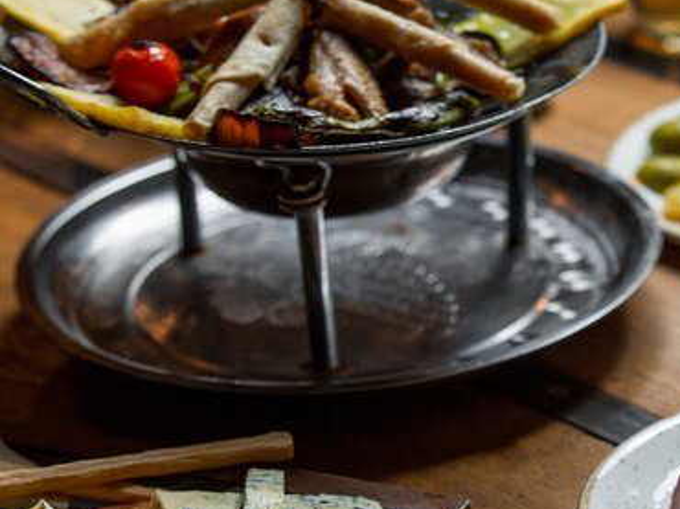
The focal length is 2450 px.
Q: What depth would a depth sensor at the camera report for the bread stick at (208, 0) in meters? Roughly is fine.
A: approx. 1.2 meters
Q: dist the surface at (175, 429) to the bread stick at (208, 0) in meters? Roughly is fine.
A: approx. 0.2 meters
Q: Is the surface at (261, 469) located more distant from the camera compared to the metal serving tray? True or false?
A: false
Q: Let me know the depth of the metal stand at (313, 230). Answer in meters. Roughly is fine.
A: approx. 1.2 meters
